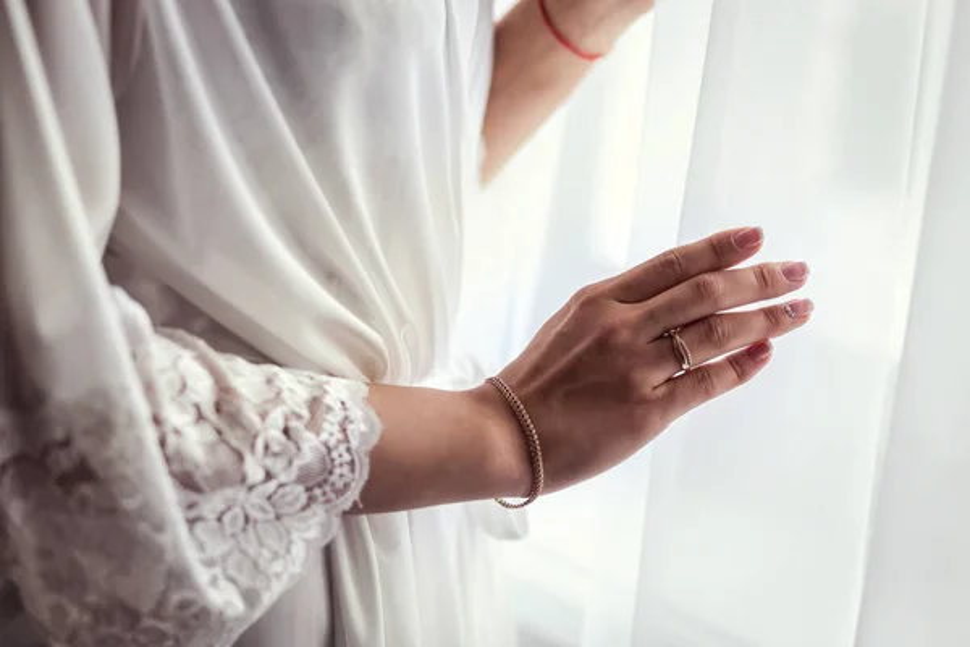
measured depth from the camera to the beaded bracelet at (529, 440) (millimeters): 731
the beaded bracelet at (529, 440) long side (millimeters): 62
